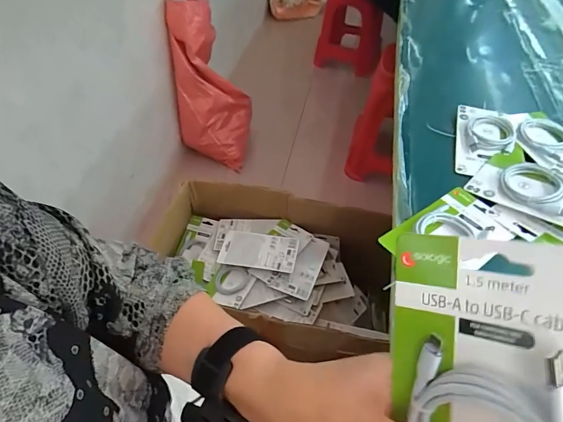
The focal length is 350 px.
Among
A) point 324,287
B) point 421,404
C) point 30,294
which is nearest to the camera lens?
point 421,404

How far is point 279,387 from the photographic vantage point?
0.226 m

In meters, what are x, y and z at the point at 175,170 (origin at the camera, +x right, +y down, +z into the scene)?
(-0.435, -0.165, 1.450)

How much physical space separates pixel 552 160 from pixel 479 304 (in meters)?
0.482

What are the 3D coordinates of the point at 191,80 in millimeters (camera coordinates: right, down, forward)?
(-359, -522, 1411)

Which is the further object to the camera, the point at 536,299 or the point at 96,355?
the point at 96,355

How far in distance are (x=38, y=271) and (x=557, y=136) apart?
2.359 ft

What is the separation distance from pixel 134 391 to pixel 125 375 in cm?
1.9

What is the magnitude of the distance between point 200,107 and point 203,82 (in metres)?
0.103

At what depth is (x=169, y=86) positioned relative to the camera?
4.698ft

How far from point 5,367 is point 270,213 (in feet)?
2.467

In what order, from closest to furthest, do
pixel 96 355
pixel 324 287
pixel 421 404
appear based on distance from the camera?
1. pixel 421 404
2. pixel 96 355
3. pixel 324 287

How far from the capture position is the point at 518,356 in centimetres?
17.5

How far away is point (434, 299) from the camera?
0.195 metres

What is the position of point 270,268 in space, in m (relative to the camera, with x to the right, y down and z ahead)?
(-0.025, 0.130, 0.797)

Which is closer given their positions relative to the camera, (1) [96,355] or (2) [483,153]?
(1) [96,355]

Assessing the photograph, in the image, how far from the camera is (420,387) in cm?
19.8

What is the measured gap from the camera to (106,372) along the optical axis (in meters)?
0.265

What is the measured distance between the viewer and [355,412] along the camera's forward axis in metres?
0.207

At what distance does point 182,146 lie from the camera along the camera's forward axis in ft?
5.165

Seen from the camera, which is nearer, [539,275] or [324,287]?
[539,275]

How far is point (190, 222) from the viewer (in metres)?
0.970

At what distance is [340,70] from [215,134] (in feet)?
3.583
